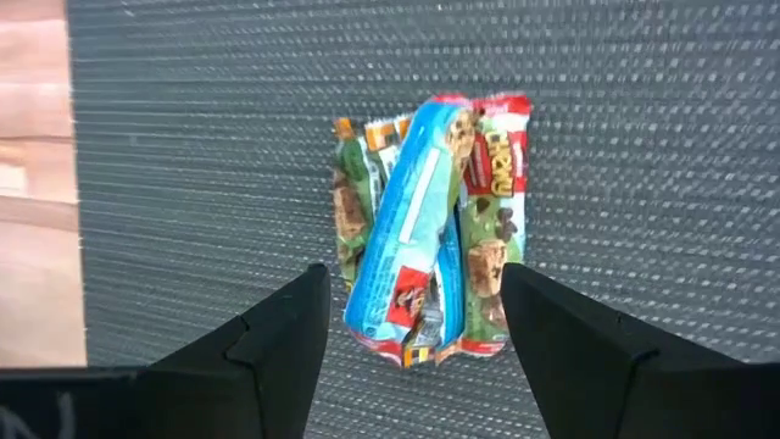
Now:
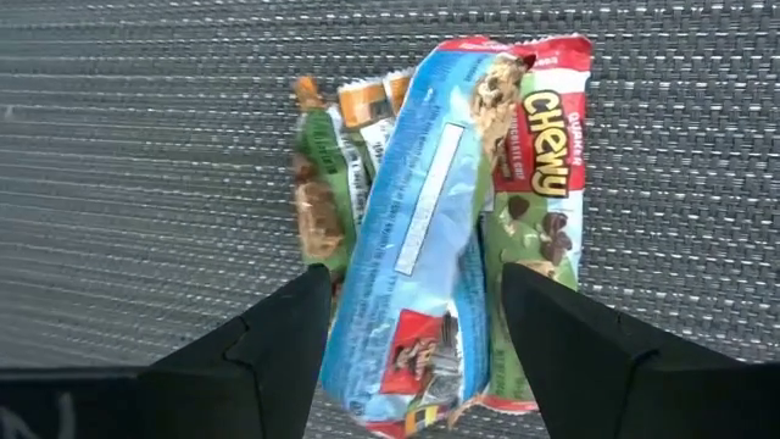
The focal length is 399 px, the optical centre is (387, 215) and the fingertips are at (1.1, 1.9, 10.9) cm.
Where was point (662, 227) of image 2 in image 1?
[584, 221]
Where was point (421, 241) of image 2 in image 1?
[414, 221]
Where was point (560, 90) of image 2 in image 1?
[508, 129]
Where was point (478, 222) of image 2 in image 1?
[455, 212]
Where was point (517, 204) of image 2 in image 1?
[482, 203]
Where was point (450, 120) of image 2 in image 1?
[433, 145]
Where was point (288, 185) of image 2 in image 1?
[327, 191]
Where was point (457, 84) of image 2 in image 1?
[438, 124]
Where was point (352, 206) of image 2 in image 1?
[372, 203]
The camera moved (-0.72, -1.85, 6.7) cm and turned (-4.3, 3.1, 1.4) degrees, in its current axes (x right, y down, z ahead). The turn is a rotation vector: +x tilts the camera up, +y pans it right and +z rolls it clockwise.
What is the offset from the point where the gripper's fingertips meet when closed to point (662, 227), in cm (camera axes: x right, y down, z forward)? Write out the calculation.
In image 1: (584, 221)
Lens distortion: small
Without the rotation = (584, 221) rotated by (4.3, -3.1, -1.4) degrees = (558, 187)
Parallax in x = 558 - 662 = -104 px
Pixels from centre = 558 - 387 = 171 px
Depth = (focal length * move right - pixels from centre * move ahead) / parallax = (399 * (-0.72) - 171 * 6.7) / (-104) = (-287.28 - 1145.7) / (-104) = -1432.98 / (-104) = 13.8 cm
Right of the camera: about 9.7 cm
Down from the camera: about 0.4 cm
From the fingertips = (right, down, depth) - fingertips = (9.7, 0.4, 13.8) - (1.1, 1.9, 10.9) = (8.6, -1.5, 2.9) cm
Between the fingers? no
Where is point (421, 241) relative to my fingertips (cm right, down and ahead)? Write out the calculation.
In image 1: (414, 221)
Lens distortion: small
Without the rotation = (414, 221) rotated by (4.3, -3.1, -1.4) degrees = (392, 191)
Parallax in y = 191 - 241 = -50 px
Pixels from centre = 191 - 215 = -24 px
Depth = (focal length * move down - pixels from centre * move ahead) / parallax = (399 * (-1.85) - (-24) * 6.7) / (-50) = (-738.15 - (-160.8)) / (-50) = -577.35 / (-50) = 11.5 cm
Right of the camera = (x - centre x) * depth / focal length = (421 - 387) * 11.5 / 399 = 1.0 cm
Down from the camera = (y - centre y) * depth / focal length = (241 - 215) * 11.5 / 399 = 0.7 cm
From the fingertips = (right, down, depth) - fingertips = (1.0, 0.7, 11.5) - (1.1, 1.9, 10.9) = (-0.1, -1.2, 0.6) cm
Between the fingers? maybe
